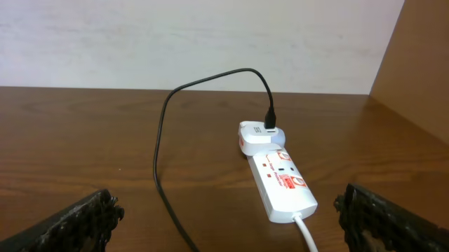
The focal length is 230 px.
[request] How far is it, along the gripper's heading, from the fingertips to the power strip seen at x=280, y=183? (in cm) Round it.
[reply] Only counting the approach direction, the power strip seen at x=280, y=183 is forward of the fingertip plane by 17 cm.
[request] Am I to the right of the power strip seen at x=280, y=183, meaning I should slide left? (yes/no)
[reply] no
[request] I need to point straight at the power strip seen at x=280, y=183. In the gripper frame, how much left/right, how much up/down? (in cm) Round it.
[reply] To center the power strip seen at x=280, y=183 on the tool axis, the gripper moves 7 cm to the right and 12 cm down.
